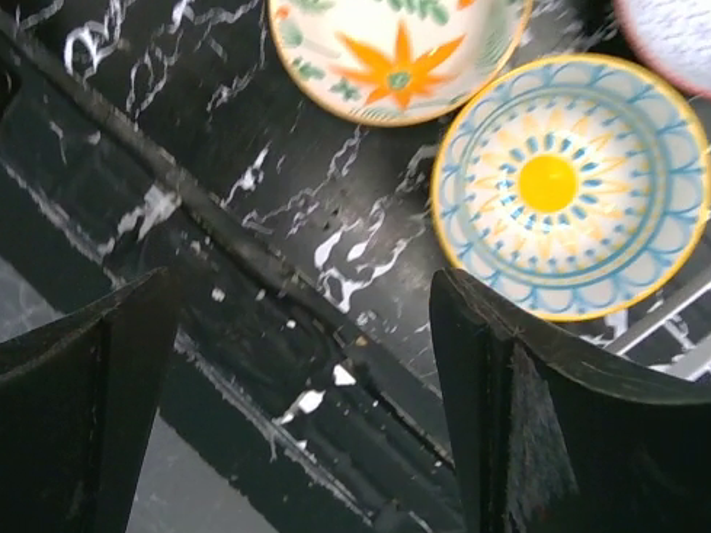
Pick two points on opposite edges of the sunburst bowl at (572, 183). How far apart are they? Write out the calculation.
True span ≈ 11.9 cm
Edges: (462, 111), (686, 254)
Span in the image = sqrt((686 - 462)^2 + (254 - 111)^2) = 266 px
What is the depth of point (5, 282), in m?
0.40
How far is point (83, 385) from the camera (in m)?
0.09
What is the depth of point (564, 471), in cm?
7.3
